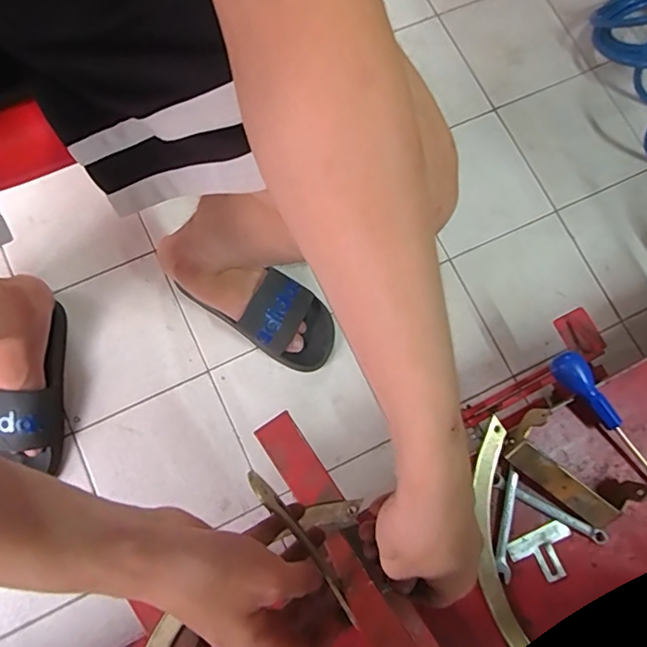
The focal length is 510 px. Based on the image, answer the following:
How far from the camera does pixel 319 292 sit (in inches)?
29.70

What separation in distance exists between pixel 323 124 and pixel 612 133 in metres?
0.807

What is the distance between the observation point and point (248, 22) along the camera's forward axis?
0.724 feet

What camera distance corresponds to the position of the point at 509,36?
0.868 m

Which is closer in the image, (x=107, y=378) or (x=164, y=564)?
(x=164, y=564)

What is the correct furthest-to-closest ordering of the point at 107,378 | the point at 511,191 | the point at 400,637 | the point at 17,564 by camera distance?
the point at 511,191, the point at 107,378, the point at 400,637, the point at 17,564

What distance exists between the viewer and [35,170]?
39.3 cm

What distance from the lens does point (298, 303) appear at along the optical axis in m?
0.723

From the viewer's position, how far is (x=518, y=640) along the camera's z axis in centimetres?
48.7

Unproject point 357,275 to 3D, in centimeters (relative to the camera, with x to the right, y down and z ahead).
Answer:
(1.6, -2.3, 24.3)

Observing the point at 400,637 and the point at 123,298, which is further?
the point at 123,298

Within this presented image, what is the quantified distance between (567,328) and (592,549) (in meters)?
0.261

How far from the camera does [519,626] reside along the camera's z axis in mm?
494

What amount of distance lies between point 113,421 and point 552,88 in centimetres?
86.7

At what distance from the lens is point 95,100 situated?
13.64 inches

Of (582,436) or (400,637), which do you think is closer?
(400,637)

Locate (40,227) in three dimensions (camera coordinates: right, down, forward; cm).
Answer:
(-42.2, -14.2, 76.3)

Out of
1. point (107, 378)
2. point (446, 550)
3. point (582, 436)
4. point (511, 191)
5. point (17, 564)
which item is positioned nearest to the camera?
point (17, 564)

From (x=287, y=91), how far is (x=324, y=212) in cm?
5.4

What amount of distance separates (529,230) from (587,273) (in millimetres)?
108

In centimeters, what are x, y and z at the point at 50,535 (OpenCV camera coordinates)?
(-13.0, 10.1, 24.4)

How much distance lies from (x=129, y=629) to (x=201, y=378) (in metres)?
0.327

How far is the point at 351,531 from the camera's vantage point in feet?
1.622
